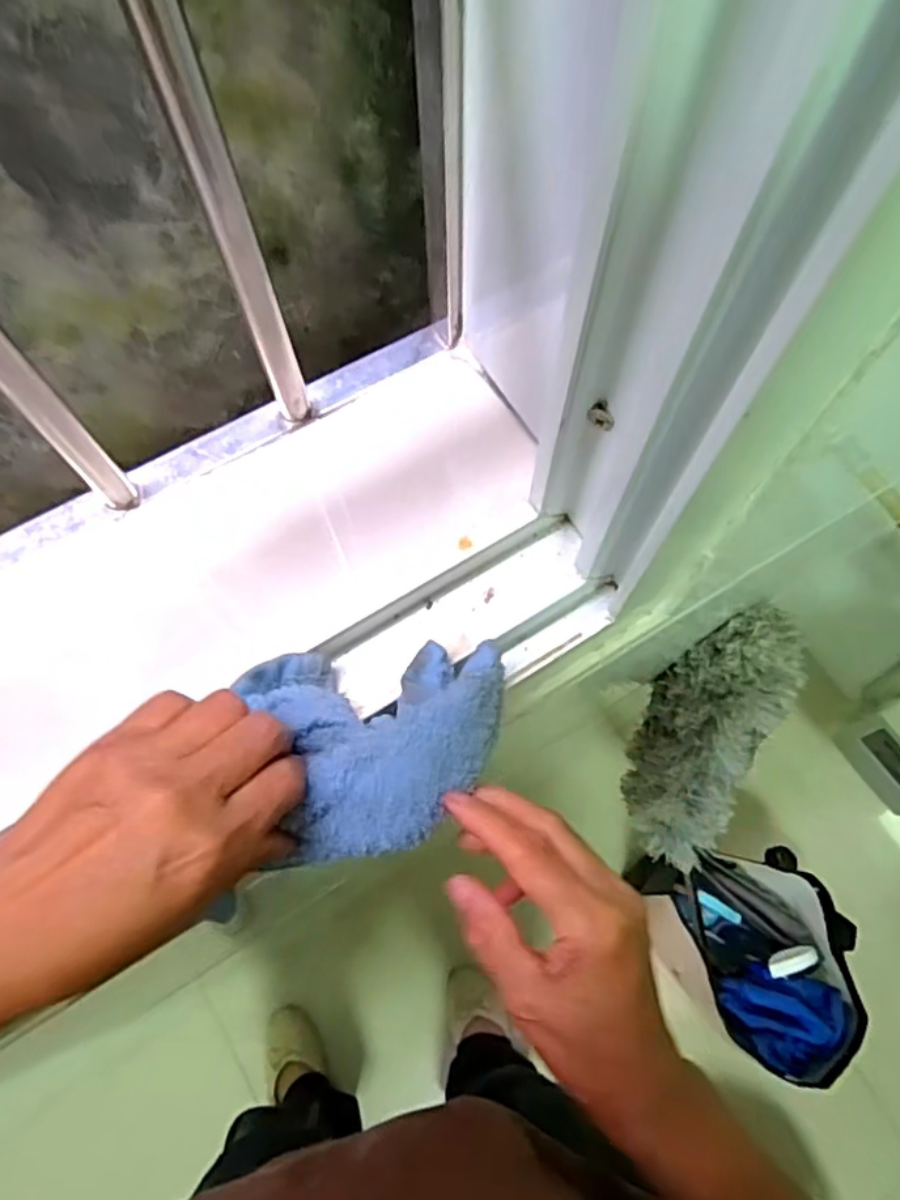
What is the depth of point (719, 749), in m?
0.74
